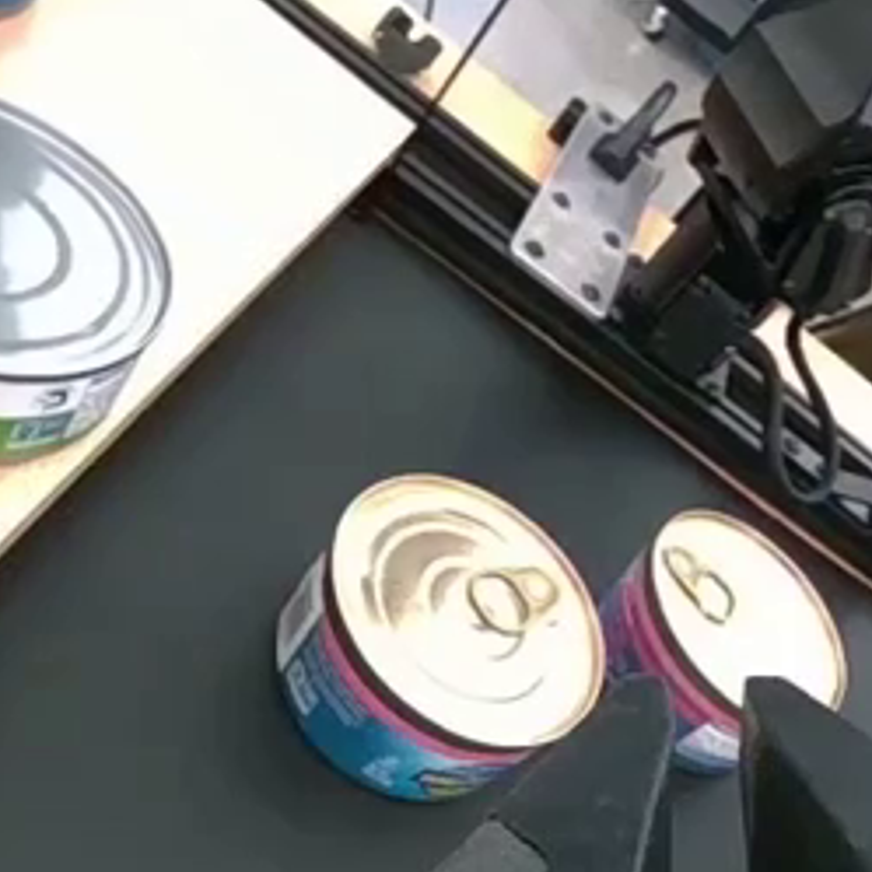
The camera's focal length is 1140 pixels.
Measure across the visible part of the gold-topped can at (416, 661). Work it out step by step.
Actual size ≈ 8.8 cm
Endpoints: (323, 754), (544, 534)
Size in the image = √((544 - 323)² + (754 - 534)²) = 312 px
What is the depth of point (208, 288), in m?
0.32
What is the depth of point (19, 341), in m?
0.23
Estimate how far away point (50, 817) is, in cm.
25.4
